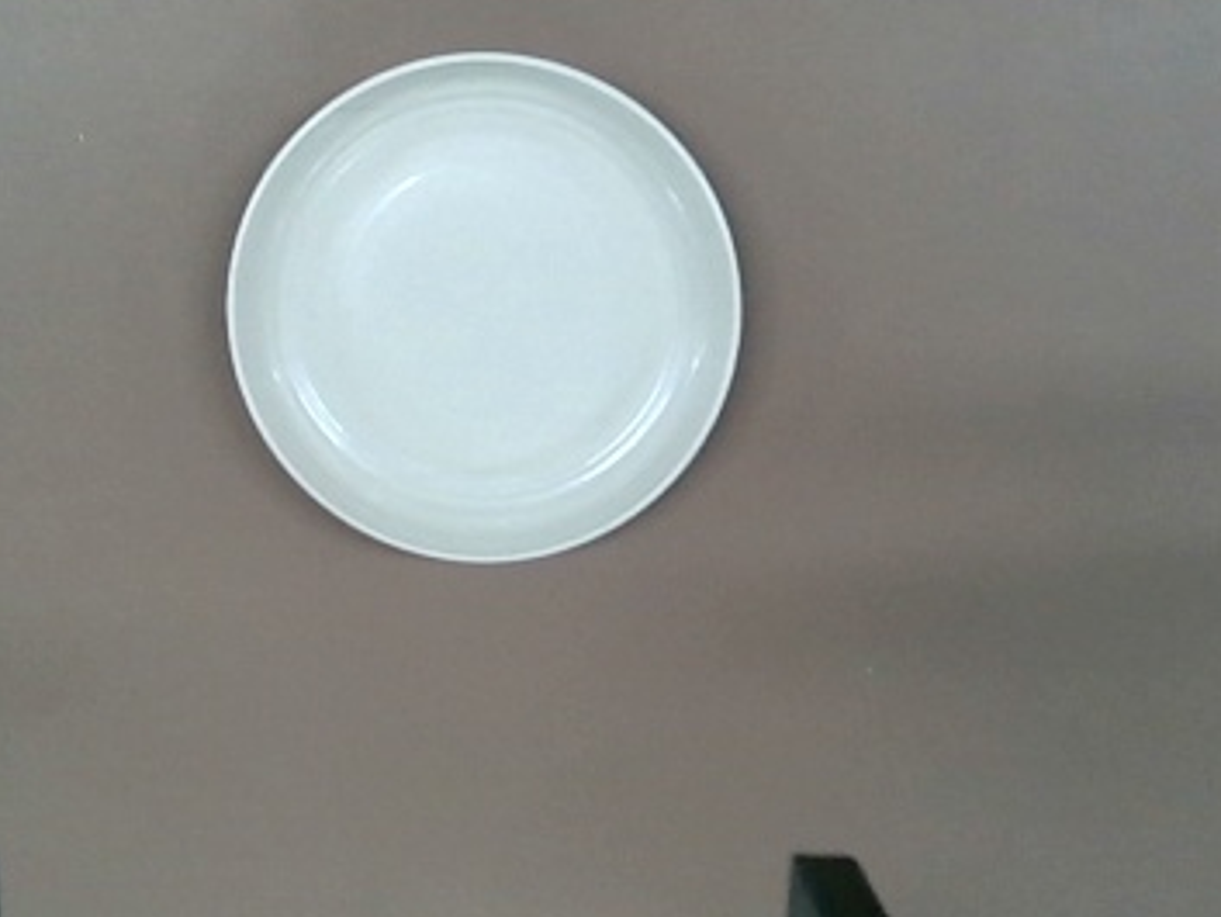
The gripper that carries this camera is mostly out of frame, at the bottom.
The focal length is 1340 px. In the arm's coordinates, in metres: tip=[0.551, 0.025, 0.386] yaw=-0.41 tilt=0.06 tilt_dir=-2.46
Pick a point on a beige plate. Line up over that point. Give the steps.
Beige plate: at (485, 306)
Where the gripper would land: (484, 381)
Error right in the image: about 0.001 m
Error up in the image: about 0.031 m
Image right, in the arm's axes = (cos(yaw), sin(yaw)) = (cos(-0.41), sin(-0.41)) = (0.917, -0.399)
Image up, in the arm's axes = (-sin(yaw), cos(yaw)) = (0.399, 0.917)
Move = error right * image right + error up * image up = 0.001 * (0.917, -0.399) + 0.031 * (0.399, 0.917) = (0.013, 0.028) m
New position = tip + move = (0.551, 0.025) + (0.013, 0.028) = (0.564, 0.053) m
Distance to move = sqrt(0.013^2 + 0.028^2) = 0.031 m
Lined up to begin with (within 0.02 m)? 0.031 >= 0.02, so no
